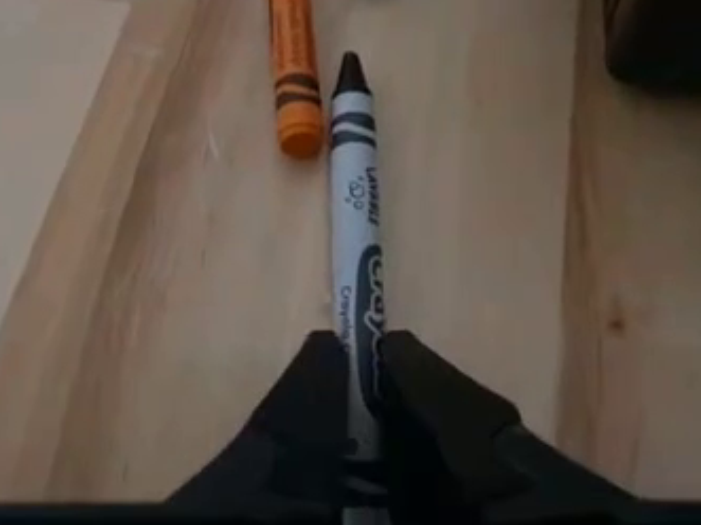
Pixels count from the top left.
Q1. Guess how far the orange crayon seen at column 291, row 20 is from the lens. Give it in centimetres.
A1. 13.0 centimetres

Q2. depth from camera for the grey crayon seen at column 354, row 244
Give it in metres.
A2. 0.115 metres

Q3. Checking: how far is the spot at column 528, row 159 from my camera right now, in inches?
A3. 5.1 inches

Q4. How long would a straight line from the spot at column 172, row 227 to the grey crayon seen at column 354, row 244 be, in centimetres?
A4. 3.2 centimetres

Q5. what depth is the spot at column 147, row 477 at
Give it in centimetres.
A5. 10.4 centimetres

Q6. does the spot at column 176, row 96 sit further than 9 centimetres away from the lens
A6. yes

